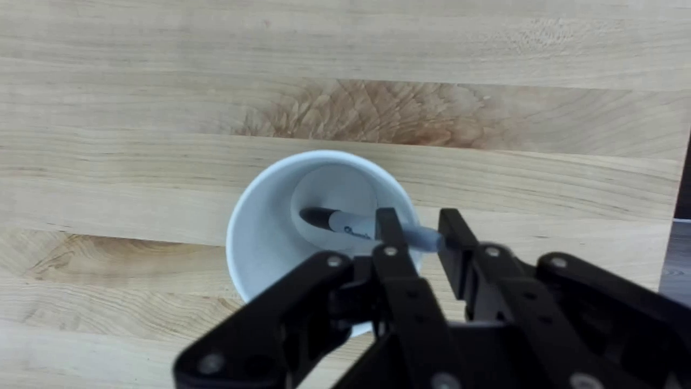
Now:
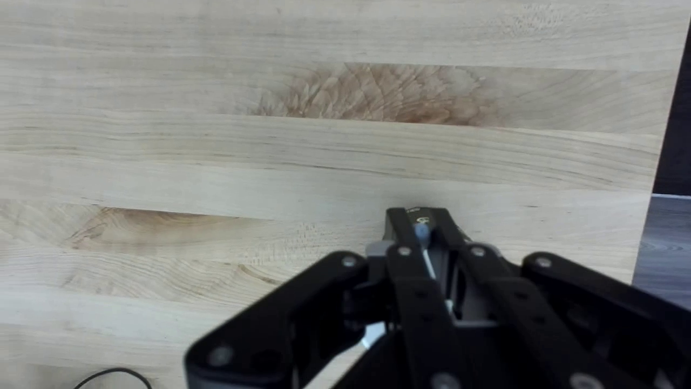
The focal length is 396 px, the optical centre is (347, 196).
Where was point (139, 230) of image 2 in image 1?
[110, 259]
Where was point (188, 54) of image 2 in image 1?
[168, 68]
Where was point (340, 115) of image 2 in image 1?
[332, 136]
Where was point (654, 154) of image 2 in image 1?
[674, 181]
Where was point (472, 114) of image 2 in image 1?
[475, 135]
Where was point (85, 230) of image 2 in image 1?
[50, 259]
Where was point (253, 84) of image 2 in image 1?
[238, 101]
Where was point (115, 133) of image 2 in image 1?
[86, 153]
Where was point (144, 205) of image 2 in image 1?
[116, 232]
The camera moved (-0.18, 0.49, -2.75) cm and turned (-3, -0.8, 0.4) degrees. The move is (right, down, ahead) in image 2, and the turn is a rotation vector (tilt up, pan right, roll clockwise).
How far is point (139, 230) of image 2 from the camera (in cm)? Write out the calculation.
Match in image 1: (110, 259)
Lens distortion: small
Without the rotation = (110, 259) rotated by (3, 0.8, -0.4) degrees = (119, 239)
Parallax in x = 119 - 139 = -20 px
Pixels from centre = 119 - 347 = -228 px
Depth = (focal length · move right - pixels from centre · move ahead) / parallax = (396 · (-0.18) - (-228) · (-2.75)) / (-20) = (-71.28 - 627) / (-20) = -698.28 / (-20) = 34.9 cm
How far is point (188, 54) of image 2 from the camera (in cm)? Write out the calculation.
Match in image 1: (168, 68)
Lens distortion: small
Without the rotation = (168, 68) rotated by (3, 0.8, -0.4) degrees = (170, 47)
Parallax in x = 170 - 188 = -18 px
Pixels from centre = 170 - 347 = -177 px
Depth = (focal length · move right - pixels from centre · move ahead) / parallax = (396 · (-0.18) - (-177) · (-2.75)) / (-18) = (-71.28 - 486.75) / (-18) = -558.03 / (-18) = 31.0 cm
